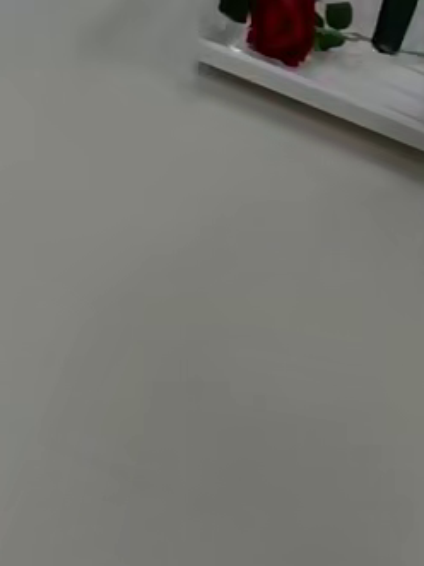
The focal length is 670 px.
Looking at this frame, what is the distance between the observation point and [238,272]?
1.883 feet

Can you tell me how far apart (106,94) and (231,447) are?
0.393 meters

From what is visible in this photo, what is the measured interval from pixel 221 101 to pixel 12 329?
363mm

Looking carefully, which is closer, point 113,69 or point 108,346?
point 108,346

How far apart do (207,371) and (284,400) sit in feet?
0.203

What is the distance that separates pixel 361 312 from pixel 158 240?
185 mm

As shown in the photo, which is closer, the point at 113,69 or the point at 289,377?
the point at 289,377

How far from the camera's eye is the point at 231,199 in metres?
0.631

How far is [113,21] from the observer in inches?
30.54

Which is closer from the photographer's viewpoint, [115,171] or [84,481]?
[84,481]

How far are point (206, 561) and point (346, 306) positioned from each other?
257mm

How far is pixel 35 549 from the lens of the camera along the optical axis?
0.393 metres

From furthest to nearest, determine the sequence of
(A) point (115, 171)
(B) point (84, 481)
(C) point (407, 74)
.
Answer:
(C) point (407, 74) > (A) point (115, 171) > (B) point (84, 481)

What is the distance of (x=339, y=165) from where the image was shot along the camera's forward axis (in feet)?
2.314

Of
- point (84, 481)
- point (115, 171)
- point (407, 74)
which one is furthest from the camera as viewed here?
point (407, 74)

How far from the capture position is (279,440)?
47.9cm

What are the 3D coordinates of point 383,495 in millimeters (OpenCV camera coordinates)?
(123, 152, 470)

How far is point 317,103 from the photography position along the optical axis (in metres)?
0.727

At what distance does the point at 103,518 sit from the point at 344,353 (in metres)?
0.238

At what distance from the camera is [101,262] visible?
0.546 meters

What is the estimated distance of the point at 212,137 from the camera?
0.682 metres

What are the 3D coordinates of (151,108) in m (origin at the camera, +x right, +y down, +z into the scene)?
(-0.061, -0.175, 0.689)

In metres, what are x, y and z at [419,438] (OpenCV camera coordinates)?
(0.160, 0.120, 0.508)
